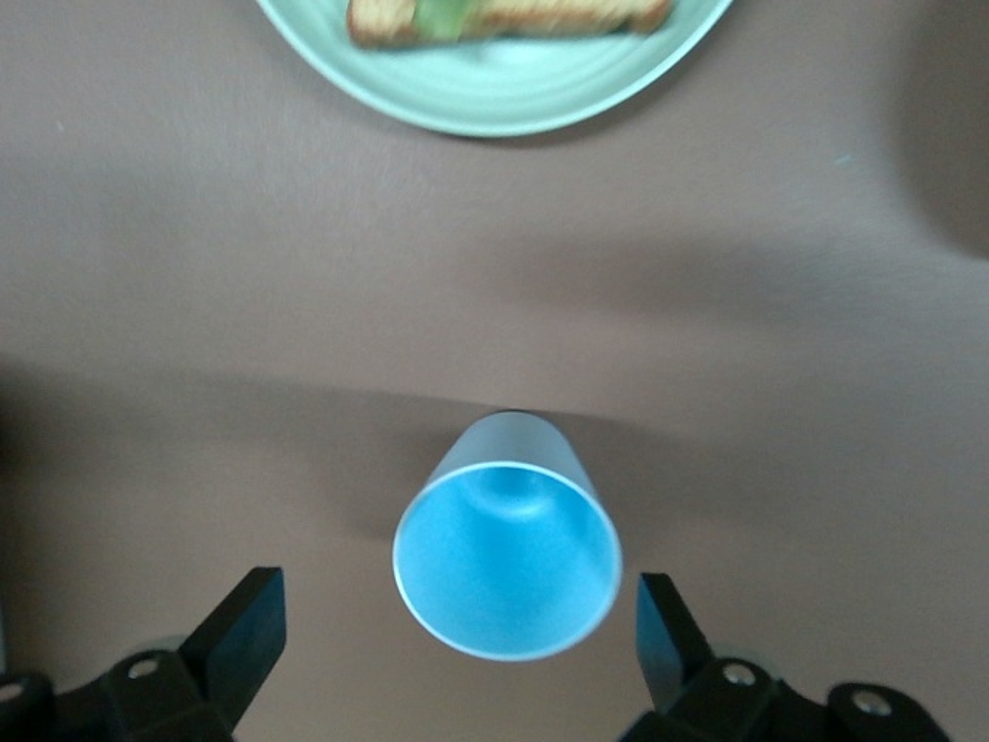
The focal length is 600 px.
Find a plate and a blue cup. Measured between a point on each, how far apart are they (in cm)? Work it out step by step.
Plate: at (496, 85), depth ≈ 22.7 cm
Blue cup: at (506, 557), depth ≈ 26.3 cm
Gap in the image plane ≈ 19.0 cm
Depth gap = 26.3 - 22.7 = 3.6 cm
Straight-line distance = √(gap in the image plane² + depth gap²) = √(19.0² + 3.6²) = 19.3 cm
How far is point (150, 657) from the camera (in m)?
0.107
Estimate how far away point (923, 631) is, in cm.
29.6
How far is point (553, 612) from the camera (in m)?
0.229
